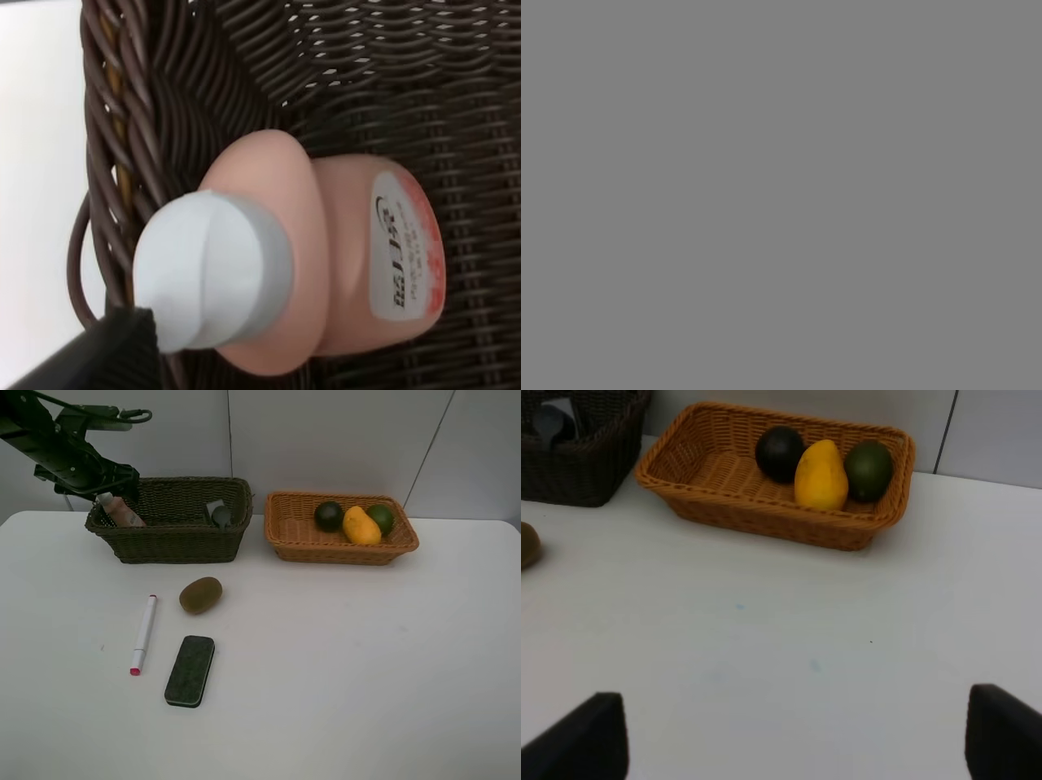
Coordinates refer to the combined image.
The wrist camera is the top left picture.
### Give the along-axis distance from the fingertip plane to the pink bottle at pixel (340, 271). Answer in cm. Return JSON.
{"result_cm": 3.9}

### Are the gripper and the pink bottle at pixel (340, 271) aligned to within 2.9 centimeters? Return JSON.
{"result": true}

